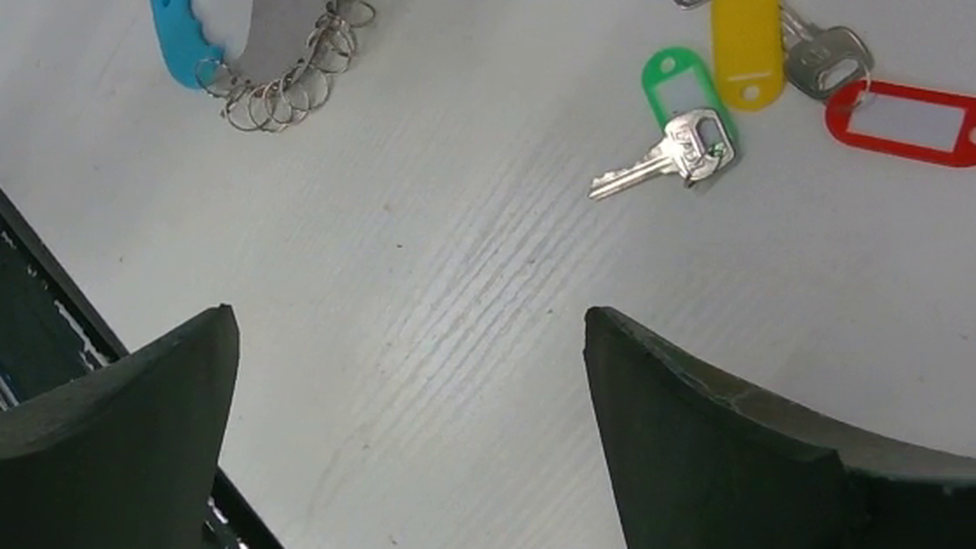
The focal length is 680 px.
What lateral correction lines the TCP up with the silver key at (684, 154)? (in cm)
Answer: 9.7cm right to line up with the silver key at (684, 154).
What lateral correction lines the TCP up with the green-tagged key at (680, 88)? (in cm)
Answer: 9.8cm right to line up with the green-tagged key at (680, 88).
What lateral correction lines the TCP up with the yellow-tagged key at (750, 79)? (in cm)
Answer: 11.8cm right to line up with the yellow-tagged key at (750, 79).
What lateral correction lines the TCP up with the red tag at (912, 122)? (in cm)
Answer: 16.0cm right to line up with the red tag at (912, 122).
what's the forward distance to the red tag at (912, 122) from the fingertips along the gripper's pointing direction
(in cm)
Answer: Still 8.3cm.
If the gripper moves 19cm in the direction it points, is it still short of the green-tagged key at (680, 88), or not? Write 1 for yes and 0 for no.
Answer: 0
